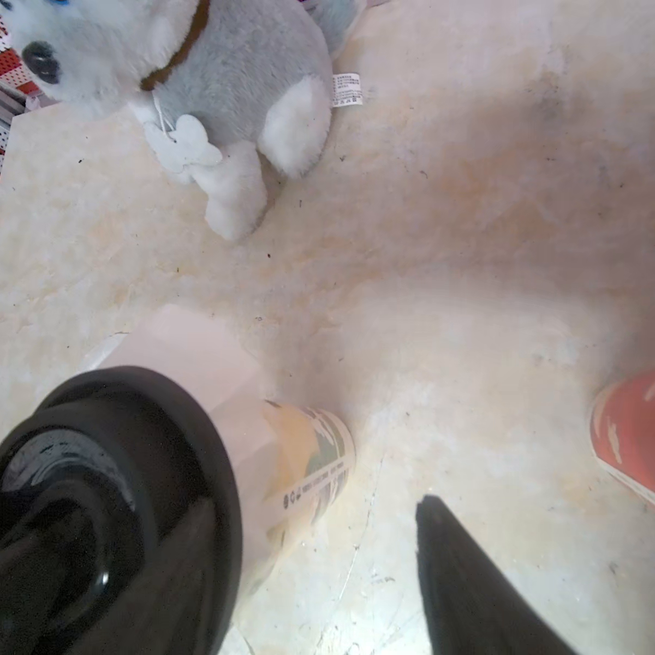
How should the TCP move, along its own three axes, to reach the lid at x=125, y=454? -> Left by 4.5 cm / up by 2.3 cm / forward by 0.1 cm
